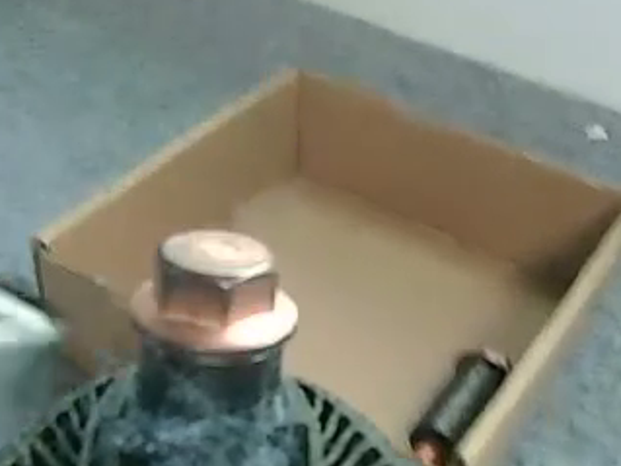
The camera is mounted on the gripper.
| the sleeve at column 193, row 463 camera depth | 10.2 cm |
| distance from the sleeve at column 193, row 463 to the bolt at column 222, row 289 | 2.1 cm |
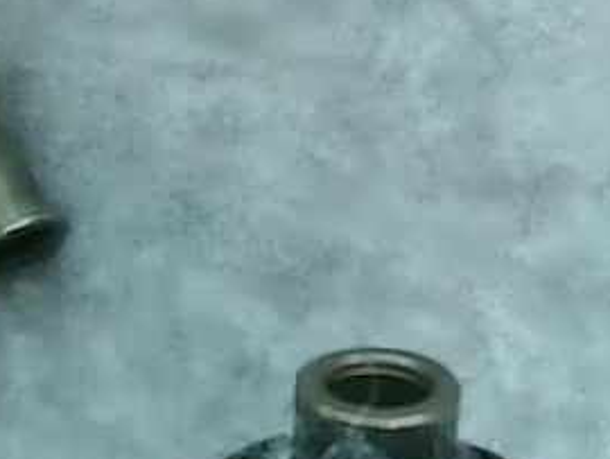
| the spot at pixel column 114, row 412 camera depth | 17.8 cm |
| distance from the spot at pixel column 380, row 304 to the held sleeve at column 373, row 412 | 7.0 cm |
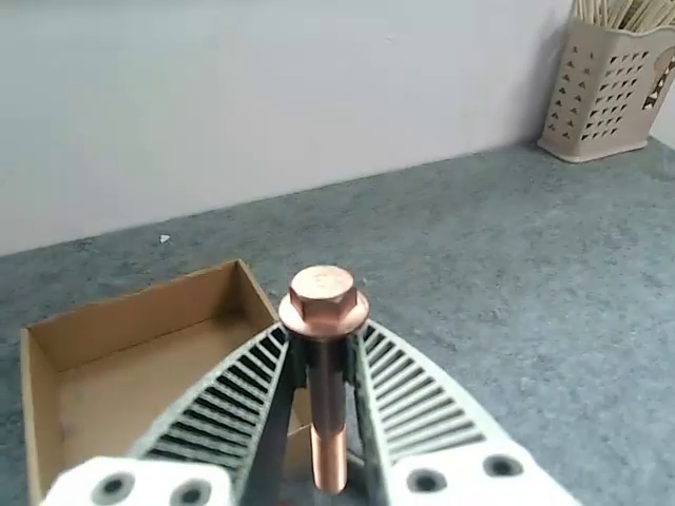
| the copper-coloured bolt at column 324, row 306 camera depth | 11.5 cm |
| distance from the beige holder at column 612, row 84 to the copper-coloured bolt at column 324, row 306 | 58.2 cm |
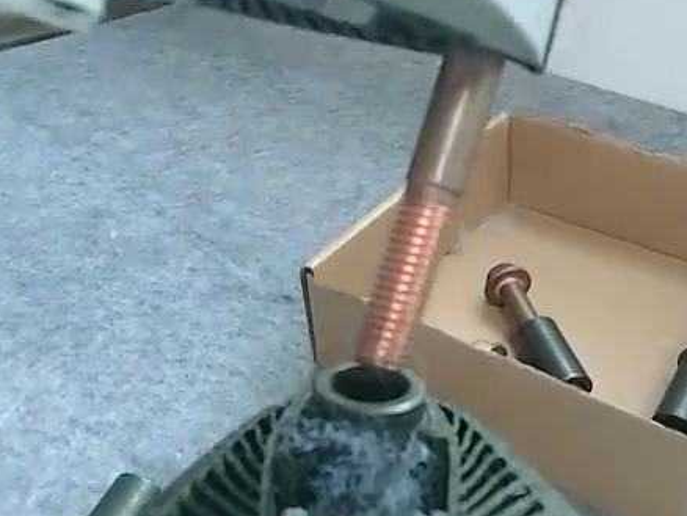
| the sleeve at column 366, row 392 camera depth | 11.2 cm |
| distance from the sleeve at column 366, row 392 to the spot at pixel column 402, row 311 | 1.4 cm |
